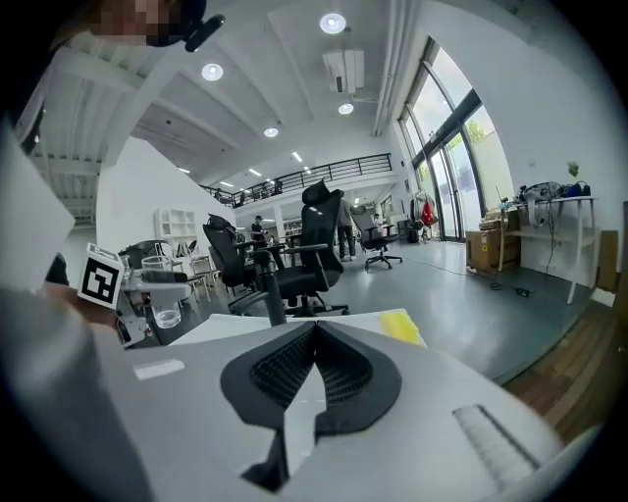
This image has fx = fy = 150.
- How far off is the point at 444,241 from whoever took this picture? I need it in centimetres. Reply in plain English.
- Seen from the camera, the point at 444,241 lies at a depth of 324.2cm.
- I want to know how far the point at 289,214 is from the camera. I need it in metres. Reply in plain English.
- The camera sees the point at 289,214 at a depth of 6.656m.
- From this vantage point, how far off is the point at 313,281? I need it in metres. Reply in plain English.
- From the lens, the point at 313,281 is about 0.831m away.
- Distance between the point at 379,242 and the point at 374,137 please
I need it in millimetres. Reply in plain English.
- As the crow flies, the point at 379,242 to the point at 374,137 is 5337mm.
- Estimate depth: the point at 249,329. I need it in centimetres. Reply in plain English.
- From the lens, the point at 249,329 is about 34.8cm away.
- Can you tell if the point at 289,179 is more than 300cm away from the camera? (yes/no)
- yes
